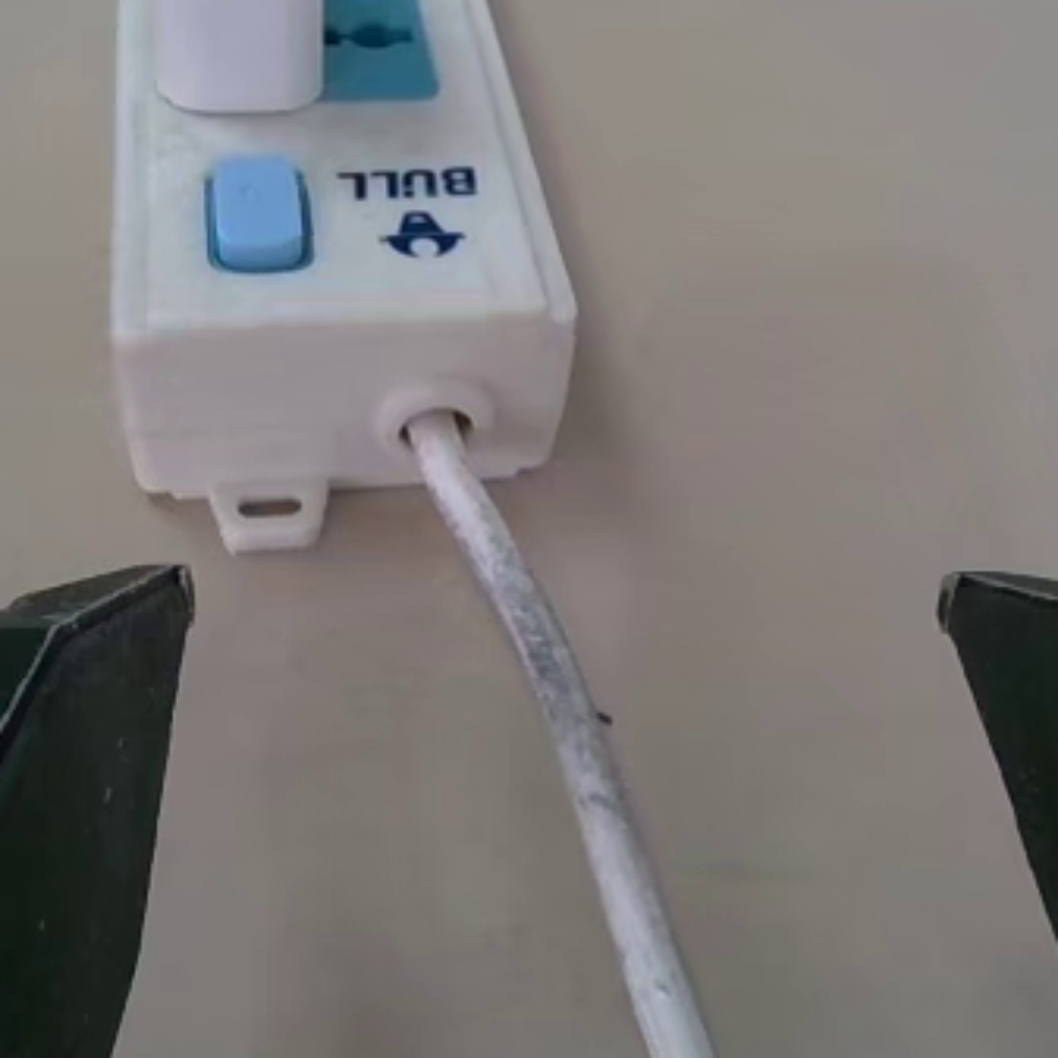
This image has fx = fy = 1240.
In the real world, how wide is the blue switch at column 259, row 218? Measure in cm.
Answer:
I'd put it at 1.3 cm.
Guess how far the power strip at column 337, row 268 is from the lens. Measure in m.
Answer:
0.157 m or so.
